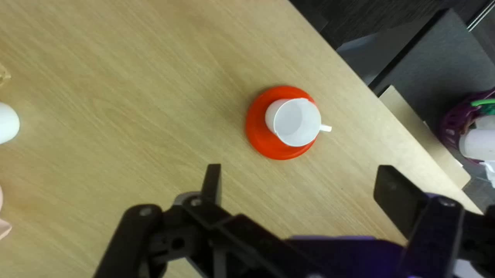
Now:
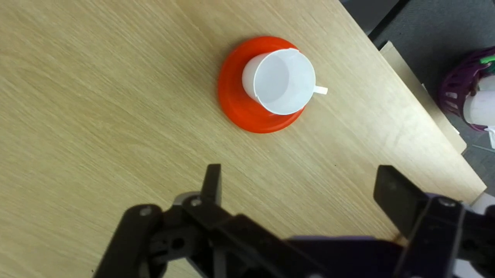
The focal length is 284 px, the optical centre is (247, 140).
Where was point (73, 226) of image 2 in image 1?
hidden
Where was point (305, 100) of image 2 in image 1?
[313, 136]
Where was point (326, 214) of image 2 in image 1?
[334, 232]
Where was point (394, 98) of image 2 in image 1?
[391, 134]
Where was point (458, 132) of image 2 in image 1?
[461, 165]
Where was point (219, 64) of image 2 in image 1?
[247, 106]
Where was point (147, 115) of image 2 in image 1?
[191, 143]
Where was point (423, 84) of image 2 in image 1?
[424, 121]
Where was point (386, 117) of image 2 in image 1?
[385, 149]
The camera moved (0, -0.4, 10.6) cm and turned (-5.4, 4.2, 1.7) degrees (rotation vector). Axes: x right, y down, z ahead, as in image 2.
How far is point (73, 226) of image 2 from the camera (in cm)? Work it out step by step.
Match in image 1: hidden, so can't triangulate
Depth ≈ 40.2 cm
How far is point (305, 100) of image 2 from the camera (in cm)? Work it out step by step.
Match in image 1: (313, 136)
Lens distortion: small
Without the rotation = (313, 136) rotated by (5.4, -4.2, -1.7) degrees = (291, 108)
Parallax in x = 291 - 305 = -14 px
Pixels from centre = 291 - 247 = 44 px
Depth = (focal length · move right - pixels from centre · move ahead) / parallax = (284 · 0 - 44 · 10.6) / (-14) = (0 - 466.4) / (-14) = -466.4 / (-14) = 33.3 cm
